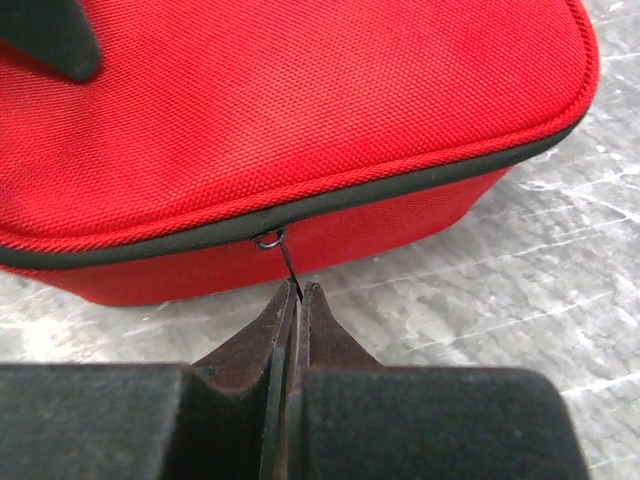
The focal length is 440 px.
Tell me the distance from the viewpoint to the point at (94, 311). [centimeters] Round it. Approximately 21 cm.
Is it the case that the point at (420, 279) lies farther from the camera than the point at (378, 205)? Yes.
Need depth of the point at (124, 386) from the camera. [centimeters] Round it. Approximately 3 cm.
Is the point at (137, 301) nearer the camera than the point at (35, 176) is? No.
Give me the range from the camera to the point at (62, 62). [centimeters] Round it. Approximately 15 cm.
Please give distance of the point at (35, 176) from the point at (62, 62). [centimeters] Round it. Approximately 4 cm.
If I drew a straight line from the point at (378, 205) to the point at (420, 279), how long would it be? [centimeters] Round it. Approximately 8 cm.
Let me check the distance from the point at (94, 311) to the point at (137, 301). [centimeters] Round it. Approximately 3 cm.
